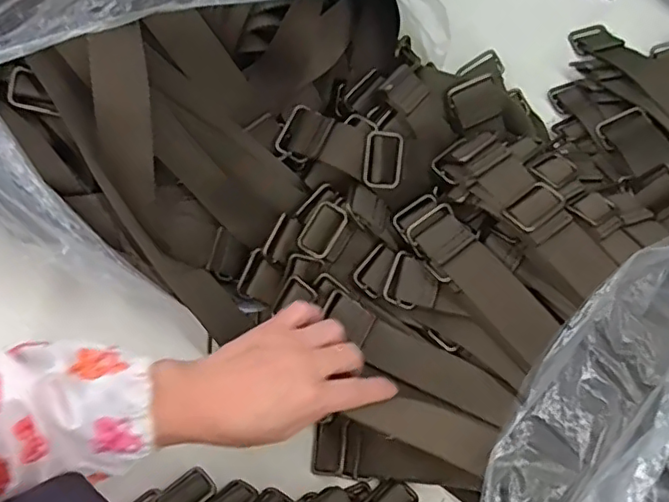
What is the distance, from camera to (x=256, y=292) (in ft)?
1.538

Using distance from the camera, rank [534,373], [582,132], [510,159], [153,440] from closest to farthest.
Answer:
[153,440]
[534,373]
[510,159]
[582,132]

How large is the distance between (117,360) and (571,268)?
0.323 meters

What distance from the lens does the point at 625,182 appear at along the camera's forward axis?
1.564ft

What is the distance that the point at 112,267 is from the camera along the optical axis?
420 millimetres

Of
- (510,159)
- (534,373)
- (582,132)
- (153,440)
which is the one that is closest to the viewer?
(153,440)

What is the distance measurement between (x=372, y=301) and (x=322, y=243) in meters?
0.063

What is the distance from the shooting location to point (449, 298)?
0.448 metres

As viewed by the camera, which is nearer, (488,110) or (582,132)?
(488,110)

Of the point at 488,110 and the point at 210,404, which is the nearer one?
the point at 210,404

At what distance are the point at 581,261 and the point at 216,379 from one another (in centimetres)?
27.9

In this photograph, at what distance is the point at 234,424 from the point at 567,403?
22.5 cm

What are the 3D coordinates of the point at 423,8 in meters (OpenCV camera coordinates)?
(0.072, -0.197, 0.462)

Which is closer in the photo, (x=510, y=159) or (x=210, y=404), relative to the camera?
(x=210, y=404)

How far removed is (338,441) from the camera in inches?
17.04

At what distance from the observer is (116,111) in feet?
1.270

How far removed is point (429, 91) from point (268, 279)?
0.204 m

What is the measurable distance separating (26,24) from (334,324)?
278mm

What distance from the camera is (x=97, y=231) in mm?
418

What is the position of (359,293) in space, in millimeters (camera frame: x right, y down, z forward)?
(20, 34, 462)

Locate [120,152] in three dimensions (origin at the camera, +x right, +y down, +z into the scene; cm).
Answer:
(-15.1, -6.9, 40.1)

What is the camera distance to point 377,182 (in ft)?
1.475

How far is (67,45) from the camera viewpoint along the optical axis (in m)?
0.353
